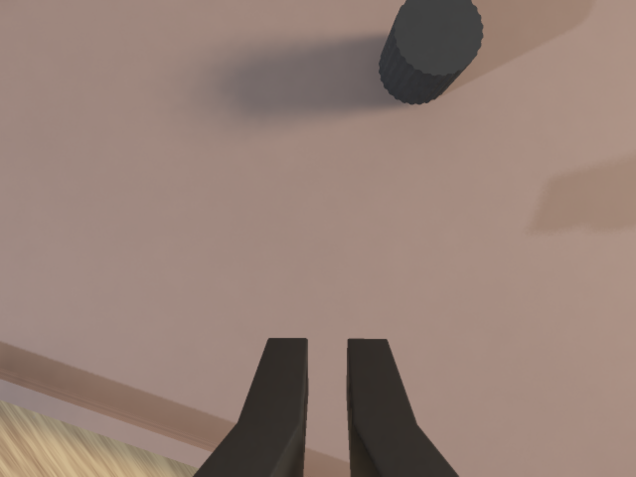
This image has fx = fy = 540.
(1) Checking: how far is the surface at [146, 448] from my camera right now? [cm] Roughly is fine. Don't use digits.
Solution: Sixteen centimetres
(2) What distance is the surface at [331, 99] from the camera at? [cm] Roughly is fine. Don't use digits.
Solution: Seventeen centimetres
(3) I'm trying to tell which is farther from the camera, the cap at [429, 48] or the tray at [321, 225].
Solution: The tray
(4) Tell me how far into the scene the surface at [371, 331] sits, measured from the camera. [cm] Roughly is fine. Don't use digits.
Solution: Seventeen centimetres
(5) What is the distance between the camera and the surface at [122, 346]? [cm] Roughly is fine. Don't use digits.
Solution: Sixteen centimetres
